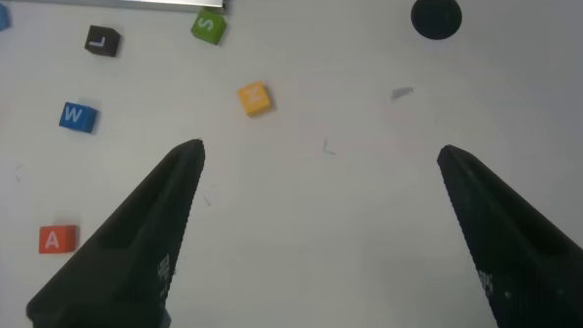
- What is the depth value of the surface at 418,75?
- 364 millimeters
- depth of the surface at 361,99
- 363 millimeters
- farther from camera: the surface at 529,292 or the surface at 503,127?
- The surface at 503,127
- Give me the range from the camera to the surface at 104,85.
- 381 millimeters
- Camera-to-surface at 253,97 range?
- 353 millimeters
